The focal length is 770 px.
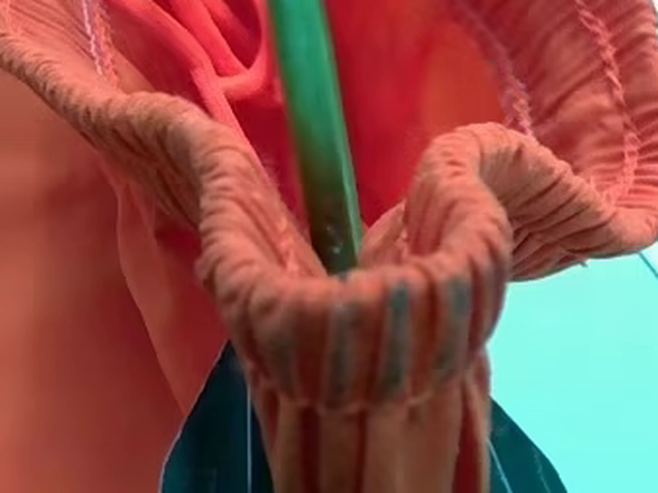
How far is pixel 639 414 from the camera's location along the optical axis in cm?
28.4

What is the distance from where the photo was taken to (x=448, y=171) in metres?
0.068

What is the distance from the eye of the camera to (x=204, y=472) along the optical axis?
0.066 metres

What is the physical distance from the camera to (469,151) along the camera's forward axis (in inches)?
2.73

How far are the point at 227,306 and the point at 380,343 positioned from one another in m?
0.013

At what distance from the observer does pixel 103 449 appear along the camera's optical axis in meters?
0.190

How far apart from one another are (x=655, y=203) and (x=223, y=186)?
0.054 m

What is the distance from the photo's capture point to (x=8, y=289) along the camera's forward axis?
0.663ft

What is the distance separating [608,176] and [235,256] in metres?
0.057

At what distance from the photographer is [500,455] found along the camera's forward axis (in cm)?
7.0

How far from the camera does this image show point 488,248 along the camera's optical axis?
62mm

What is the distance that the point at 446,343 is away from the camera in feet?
0.199

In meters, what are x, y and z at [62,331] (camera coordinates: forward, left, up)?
(0.201, 0.072, -0.023)

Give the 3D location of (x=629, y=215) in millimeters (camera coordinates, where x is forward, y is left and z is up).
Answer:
(88, -33, 3)

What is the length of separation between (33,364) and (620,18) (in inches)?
6.23

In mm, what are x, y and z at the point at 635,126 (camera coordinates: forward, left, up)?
(100, -39, 15)

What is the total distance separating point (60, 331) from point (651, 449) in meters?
0.208
